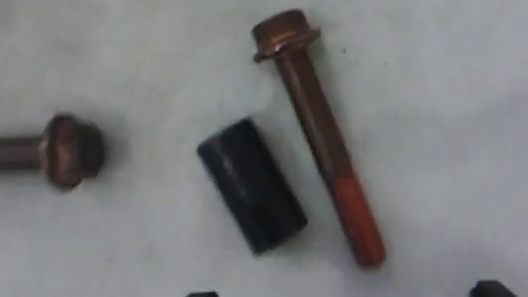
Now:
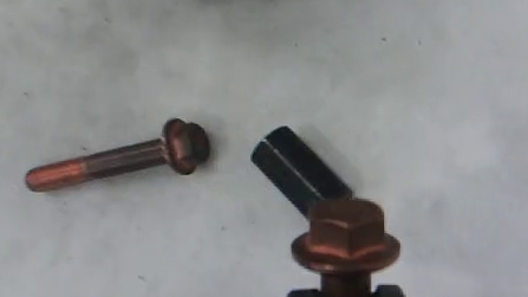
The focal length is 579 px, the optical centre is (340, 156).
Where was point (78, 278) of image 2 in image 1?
out of view
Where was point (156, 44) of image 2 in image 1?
[44, 2]
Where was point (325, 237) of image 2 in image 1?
moved
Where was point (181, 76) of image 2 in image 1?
[77, 51]
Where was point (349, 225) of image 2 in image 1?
moved
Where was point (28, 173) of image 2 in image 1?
out of view
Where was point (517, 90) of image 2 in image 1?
[489, 137]
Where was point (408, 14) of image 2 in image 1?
[380, 26]
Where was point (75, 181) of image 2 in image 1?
out of view
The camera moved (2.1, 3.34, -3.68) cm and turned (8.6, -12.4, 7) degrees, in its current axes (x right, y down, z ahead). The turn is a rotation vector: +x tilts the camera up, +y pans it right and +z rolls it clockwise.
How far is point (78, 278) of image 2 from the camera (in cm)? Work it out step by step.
In image 1: out of view, so can't triangulate
Depth ≈ 22.3 cm
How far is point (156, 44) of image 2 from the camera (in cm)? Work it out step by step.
In image 1: (44, 2)
Lens distortion: small
Without the rotation = (44, 2) rotated by (-8.6, 12.4, -7) degrees = (183, 127)
Parallax in y = 127 - 44 = 83 px
Pixels from centre = 127 - 156 = -29 px
Depth = (focal length · move down - pixels from centre · move ahead) / parallax = (579 · 3.34 - (-29) · (-3.68)) / 83 = (1933.86 - 106.72) / 83 = 1827.14 / 83 = 22.0 cm
